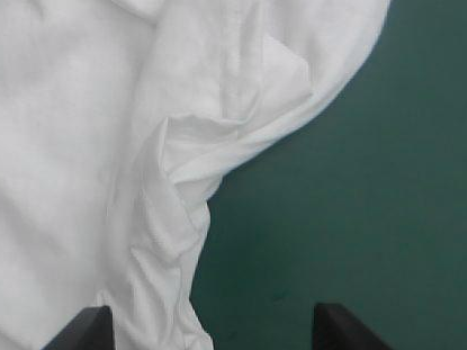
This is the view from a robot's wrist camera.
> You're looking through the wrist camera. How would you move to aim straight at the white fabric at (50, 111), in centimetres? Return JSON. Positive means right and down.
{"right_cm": -7.9, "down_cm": -1.4}
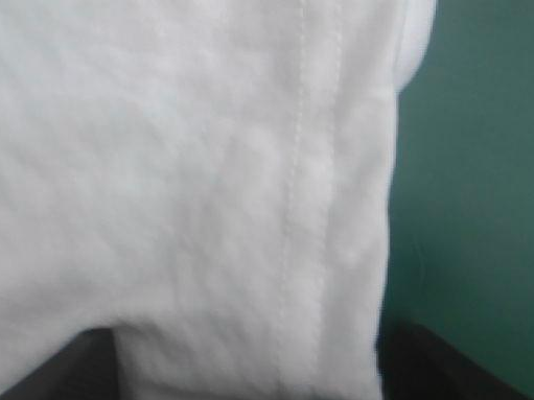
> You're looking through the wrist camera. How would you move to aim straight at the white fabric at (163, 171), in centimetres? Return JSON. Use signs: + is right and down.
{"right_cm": -1.9, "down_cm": -4.5}
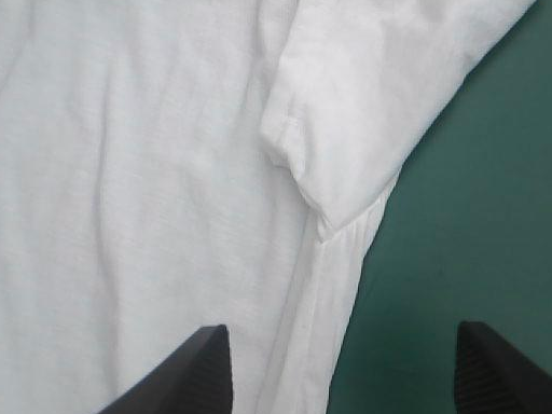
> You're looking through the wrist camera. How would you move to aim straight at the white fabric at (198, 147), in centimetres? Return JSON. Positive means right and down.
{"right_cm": -8.0, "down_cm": -0.3}
